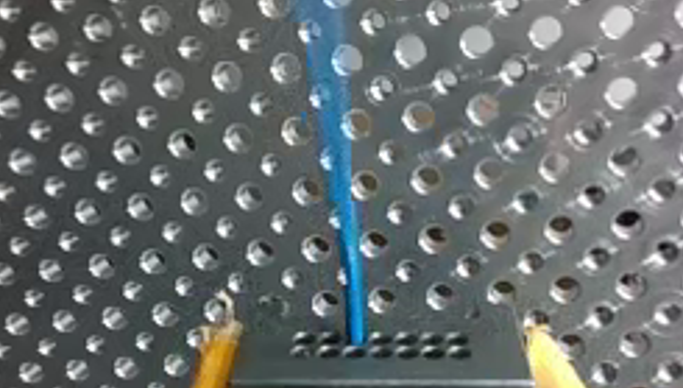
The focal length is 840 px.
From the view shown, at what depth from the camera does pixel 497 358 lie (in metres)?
0.115

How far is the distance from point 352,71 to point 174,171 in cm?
7.1

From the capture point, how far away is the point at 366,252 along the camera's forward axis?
278 mm

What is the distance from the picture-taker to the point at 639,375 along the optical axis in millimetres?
267

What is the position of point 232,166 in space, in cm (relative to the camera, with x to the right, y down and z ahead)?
(-3.6, -0.9, 28.0)

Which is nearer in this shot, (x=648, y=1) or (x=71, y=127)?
(x=648, y=1)

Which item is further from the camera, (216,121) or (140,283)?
(140,283)

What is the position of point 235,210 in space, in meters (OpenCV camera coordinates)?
(-0.036, 0.006, 0.284)

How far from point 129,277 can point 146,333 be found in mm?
22

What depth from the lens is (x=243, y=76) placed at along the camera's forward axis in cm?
27.1

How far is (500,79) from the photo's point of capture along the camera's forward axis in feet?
0.829

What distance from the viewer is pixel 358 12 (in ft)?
0.845

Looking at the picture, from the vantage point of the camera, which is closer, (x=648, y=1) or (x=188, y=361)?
(x=648, y=1)

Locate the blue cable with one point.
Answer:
(335, 140)

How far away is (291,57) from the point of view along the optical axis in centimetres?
26.6

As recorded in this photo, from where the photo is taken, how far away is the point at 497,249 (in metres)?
0.267

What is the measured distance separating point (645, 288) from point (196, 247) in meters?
0.149

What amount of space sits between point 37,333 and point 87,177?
67 mm
